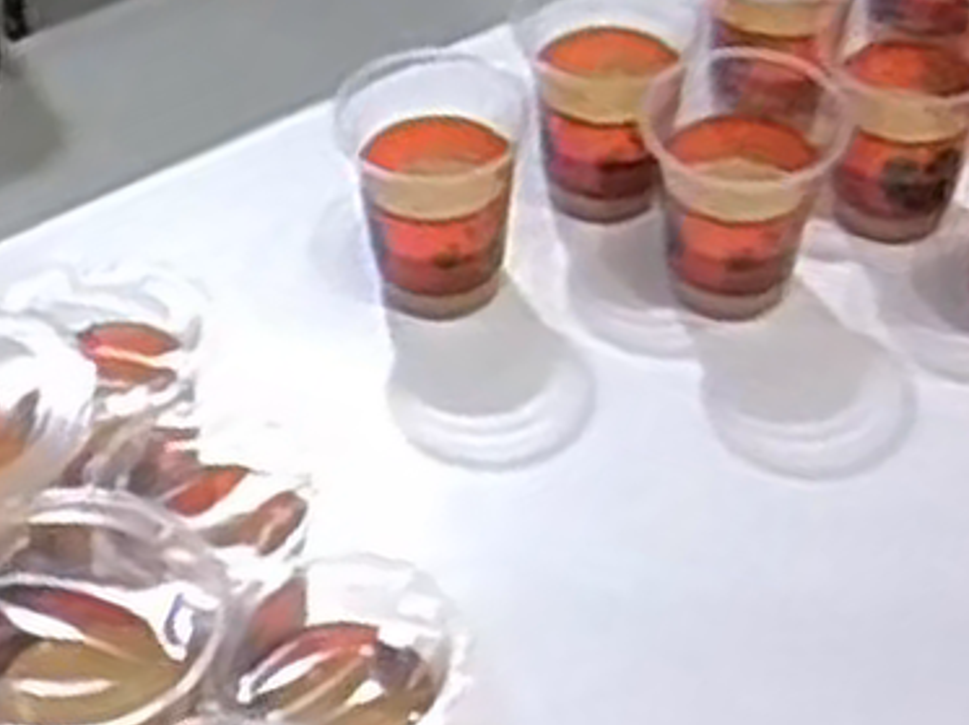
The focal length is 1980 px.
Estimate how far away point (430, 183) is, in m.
0.892
